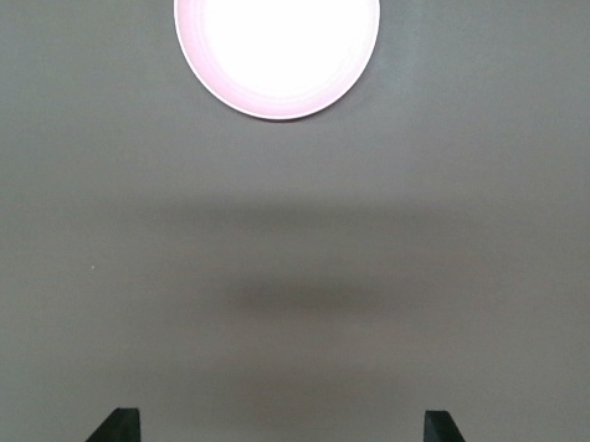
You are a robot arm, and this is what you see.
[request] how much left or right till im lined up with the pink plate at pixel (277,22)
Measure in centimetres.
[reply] Left by 2.7 cm
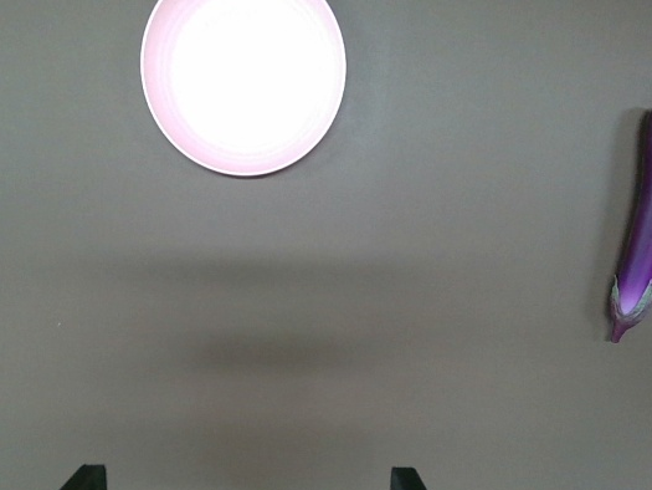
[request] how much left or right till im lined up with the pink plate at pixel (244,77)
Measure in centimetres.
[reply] Left by 2.7 cm
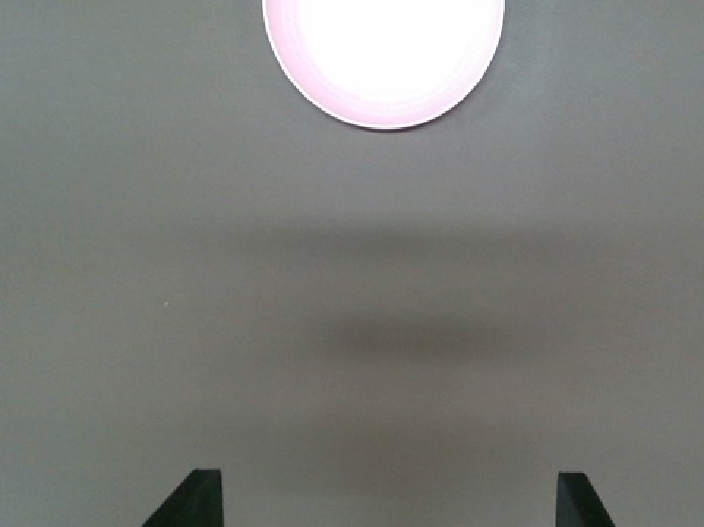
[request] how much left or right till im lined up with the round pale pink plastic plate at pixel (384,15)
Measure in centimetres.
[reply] Left by 2.7 cm
